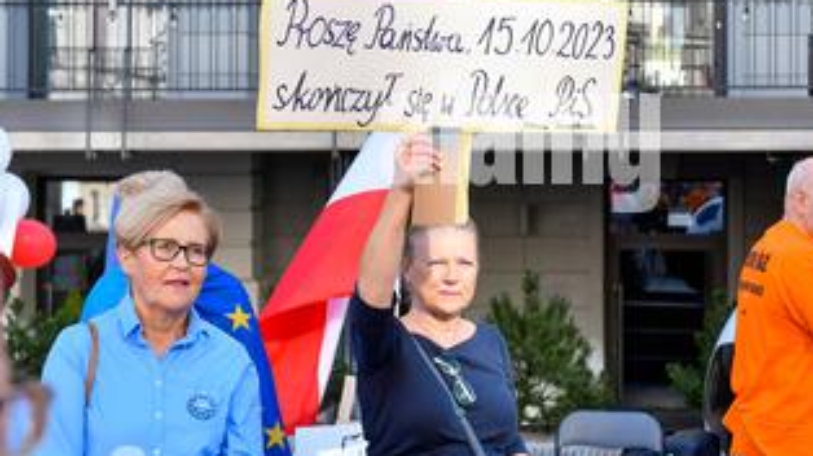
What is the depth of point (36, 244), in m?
5.539
